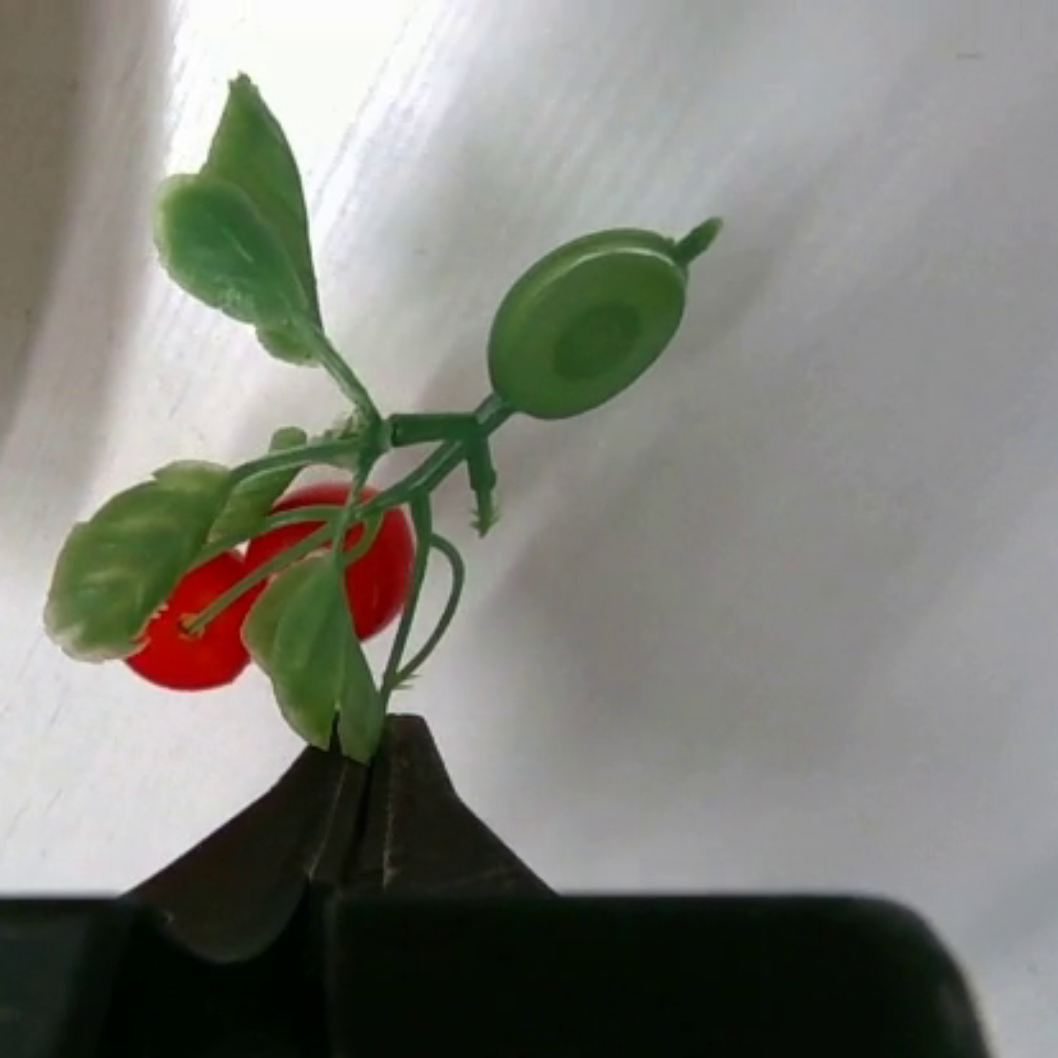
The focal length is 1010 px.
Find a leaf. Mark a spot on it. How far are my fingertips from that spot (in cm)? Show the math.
Where the fingertips would meet: pixel (378, 736), depth ≈ 14.9 cm
Leaf: pixel (295, 632), depth ≈ 12.2 cm
Forward = object depth − fingertip depth = 12.2 − 14.9 = -2.7 cm
Right of the fingertips ≈ -0.9 cm
Down from the fingertips ≈ -1.6 cm
Straight-line distance = √(forward² + right² + down²) = √((-2.7)² + (-0.9)² + (-1.6)²) = 3.3 cm
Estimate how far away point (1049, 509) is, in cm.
17.6
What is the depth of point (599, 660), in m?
0.201
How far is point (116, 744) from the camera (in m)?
0.229
